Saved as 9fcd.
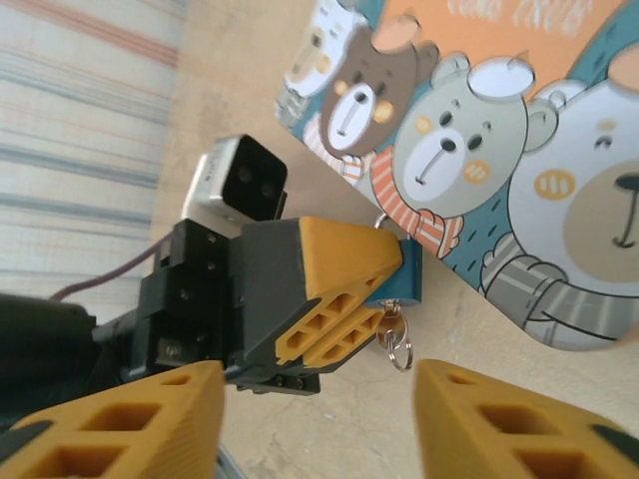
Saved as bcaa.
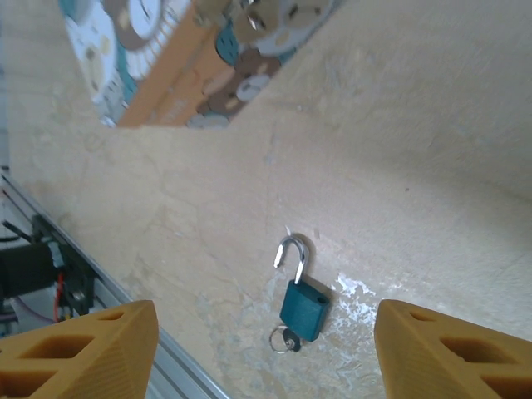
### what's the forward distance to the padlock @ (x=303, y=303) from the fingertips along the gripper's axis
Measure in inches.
~2.4 inches

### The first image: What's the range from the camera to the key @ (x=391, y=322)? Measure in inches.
~6.2 inches

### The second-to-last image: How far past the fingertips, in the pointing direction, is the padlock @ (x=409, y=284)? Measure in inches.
~2.2 inches

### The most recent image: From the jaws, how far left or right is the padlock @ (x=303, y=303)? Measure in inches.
right by 0.8 inches

